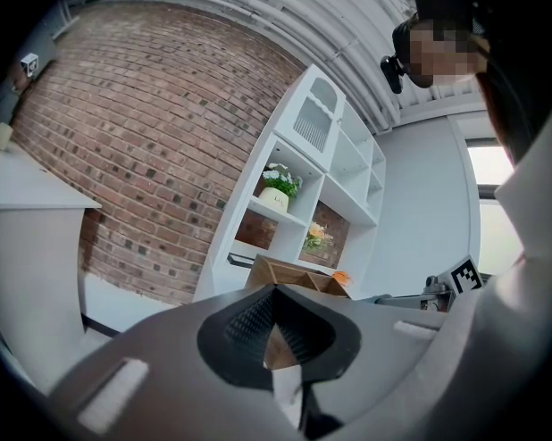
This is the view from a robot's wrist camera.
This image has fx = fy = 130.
1. What's the length of the vector from pixel (362, 251) to pixel (332, 213)? [cm] Number only.
38.9
2. Quick one: depth of pixel (261, 127)? [cm] Number only.
73.2
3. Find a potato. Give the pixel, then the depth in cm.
not in this picture
